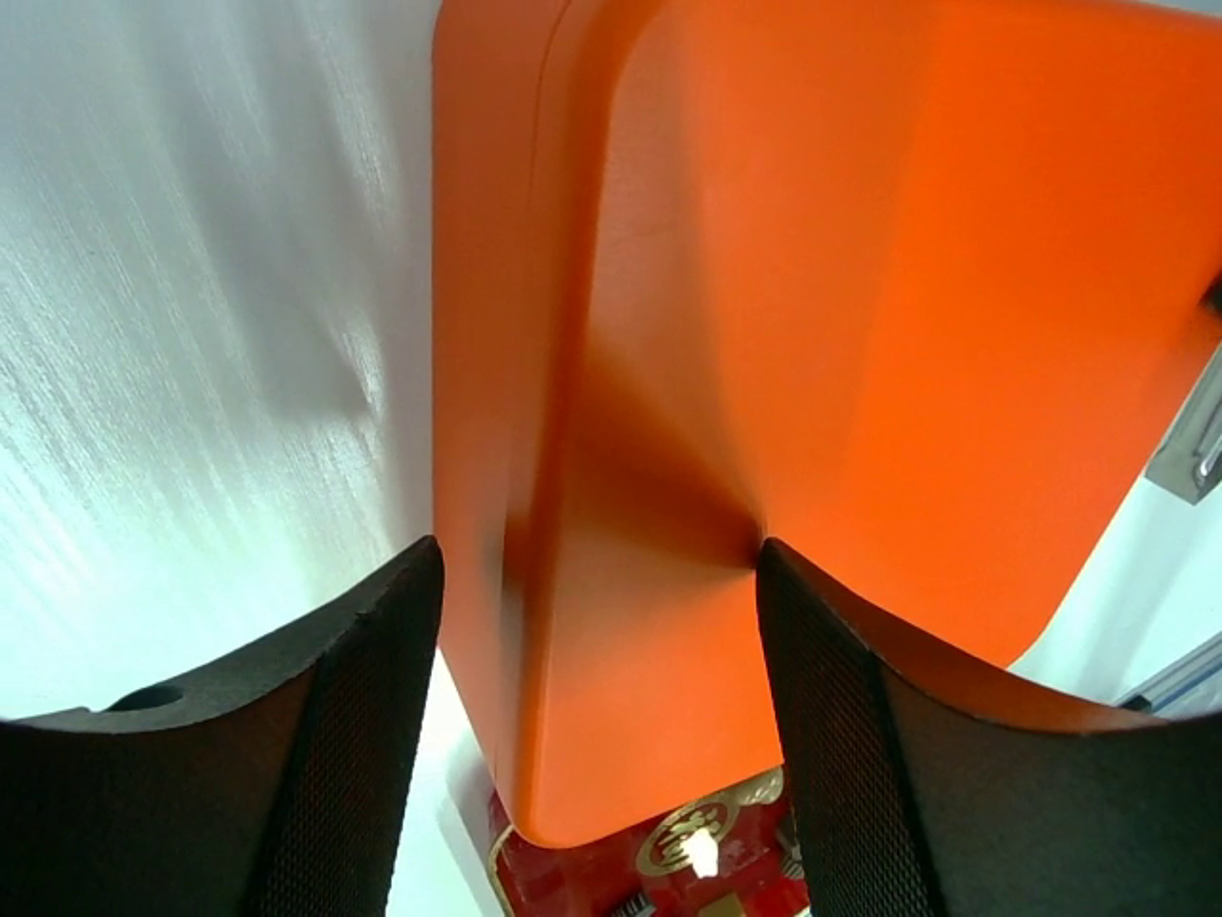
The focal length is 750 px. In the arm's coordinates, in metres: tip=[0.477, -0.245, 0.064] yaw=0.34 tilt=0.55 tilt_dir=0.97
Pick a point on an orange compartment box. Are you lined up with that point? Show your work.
Orange compartment box: at (842, 277)
Spot straight below the gripper: (595, 554)
Error right in the picture ≈ 0.031 m
Error up in the picture ≈ 0.059 m
Picture right, in the arm's axes = (cos(yaw), sin(yaw)) = (cos(0.34), sin(0.34)) = (0.943, 0.333)
Picture up, in the arm's axes = (-sin(yaw), cos(yaw)) = (-0.333, 0.943)
Move = error right * picture right + error up * picture up = 0.031 * (0.943, 0.333) + 0.059 * (-0.333, 0.943) = (0.010, 0.066) m
Target = tip + move = (0.477, -0.245) + (0.010, 0.066) = (0.487, -0.179) m
Length of the move = sqrt(0.010^2 + 0.066^2) = 0.067 m
Lined up (within 0.02 m)? 0.067 >= 0.02, so no
